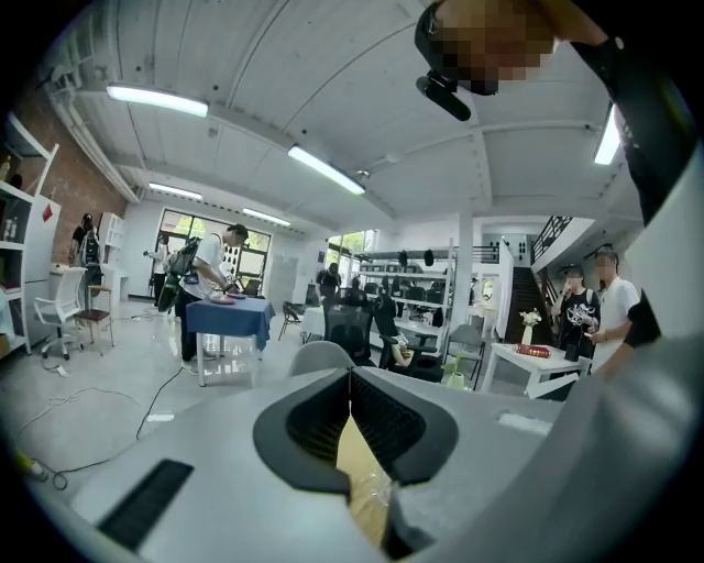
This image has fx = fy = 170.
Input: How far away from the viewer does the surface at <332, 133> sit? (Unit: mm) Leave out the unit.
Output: 1648
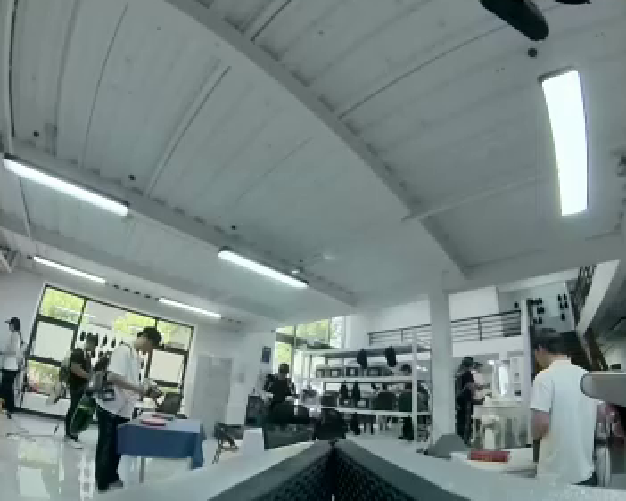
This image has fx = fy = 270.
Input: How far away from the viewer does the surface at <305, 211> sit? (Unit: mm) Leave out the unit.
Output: 2807
